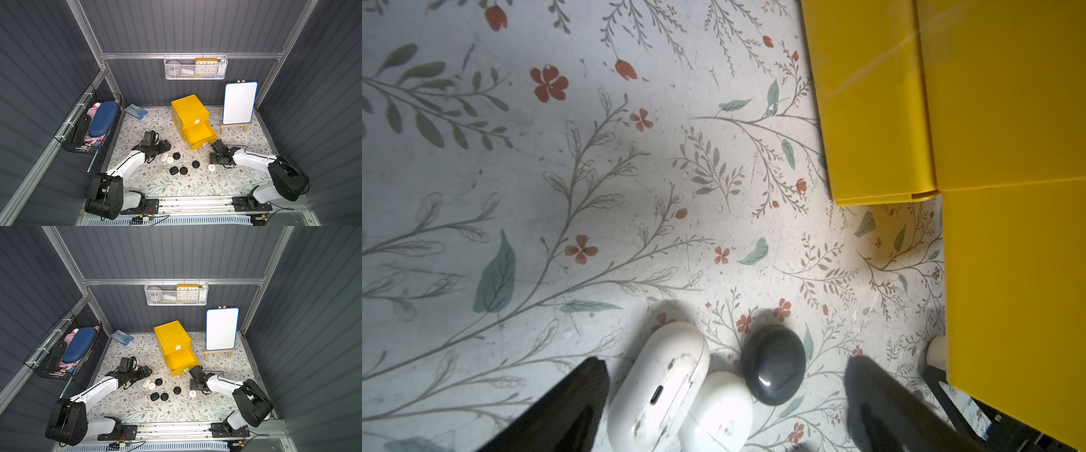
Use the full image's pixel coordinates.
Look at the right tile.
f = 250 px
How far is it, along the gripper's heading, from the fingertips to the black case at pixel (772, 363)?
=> The along-axis distance from the fingertips to the black case at pixel (772, 363) works out to 4.9 cm.
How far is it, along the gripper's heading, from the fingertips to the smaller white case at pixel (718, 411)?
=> The along-axis distance from the fingertips to the smaller white case at pixel (718, 411) works out to 2.5 cm.
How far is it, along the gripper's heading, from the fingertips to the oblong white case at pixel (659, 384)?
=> The along-axis distance from the fingertips to the oblong white case at pixel (659, 384) works out to 2.0 cm.
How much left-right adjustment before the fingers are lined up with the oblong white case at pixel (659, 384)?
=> The left-right offset of the oblong white case at pixel (659, 384) with respect to the end effector is 3.3 cm to the left.
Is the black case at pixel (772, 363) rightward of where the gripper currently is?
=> Yep.
